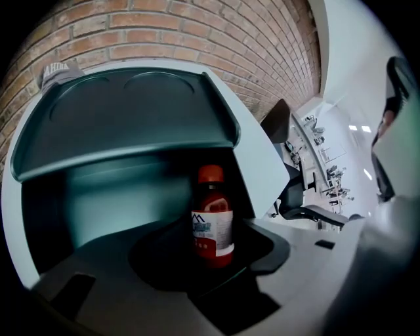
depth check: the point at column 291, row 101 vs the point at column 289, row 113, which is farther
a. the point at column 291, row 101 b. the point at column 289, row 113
a.

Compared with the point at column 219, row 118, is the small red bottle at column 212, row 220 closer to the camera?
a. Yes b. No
a.

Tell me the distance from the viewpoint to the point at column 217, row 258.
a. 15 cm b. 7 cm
b.

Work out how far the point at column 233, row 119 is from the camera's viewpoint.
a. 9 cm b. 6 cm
a.

